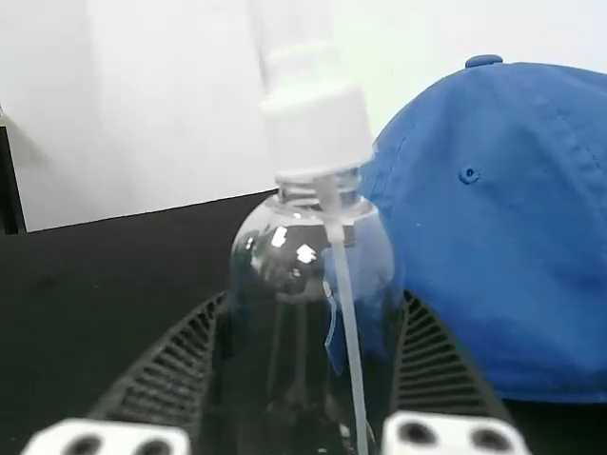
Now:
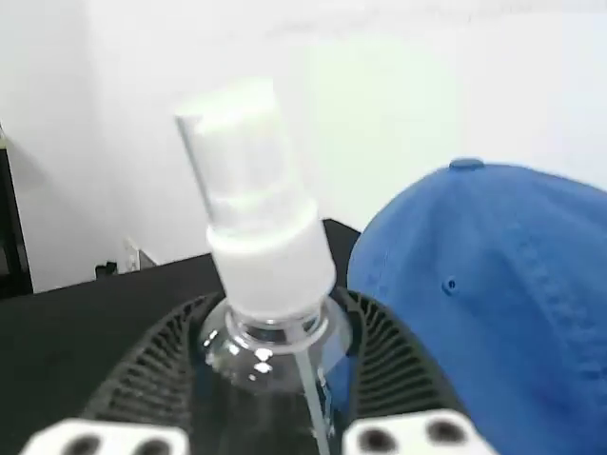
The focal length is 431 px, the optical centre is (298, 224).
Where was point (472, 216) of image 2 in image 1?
[494, 101]
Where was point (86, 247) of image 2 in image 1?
hidden
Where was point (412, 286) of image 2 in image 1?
[426, 177]
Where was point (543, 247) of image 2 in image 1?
[576, 120]
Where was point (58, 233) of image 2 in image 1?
[58, 215]
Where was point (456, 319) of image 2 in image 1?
[476, 208]
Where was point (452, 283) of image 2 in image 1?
[470, 171]
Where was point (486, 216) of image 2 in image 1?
[510, 98]
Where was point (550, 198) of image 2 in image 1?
[580, 77]
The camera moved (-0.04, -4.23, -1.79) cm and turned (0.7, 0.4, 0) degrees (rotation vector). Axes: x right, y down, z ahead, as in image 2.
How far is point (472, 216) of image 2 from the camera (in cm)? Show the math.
Match in image 1: (494, 101)
Lens distortion: small
Without the rotation = (494, 101) rotated by (-0.7, -0.4, 0) degrees = (490, 107)
Disparity in y = 107 - 216 = -109 px
Pixels from centre = 107 - 224 = -117 px
Depth = (focal length · move down - pixels from centre · move ahead) / disparity = (431 · (-4.23) - (-117) · (-1.79)) / (-109) = (-1823.13 - 209.43) / (-109) = -2032.56 / (-109) = 18.6 cm
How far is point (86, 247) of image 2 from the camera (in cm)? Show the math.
Match in image 1: hidden, so can't triangulate
Depth ≈ 150.4 cm
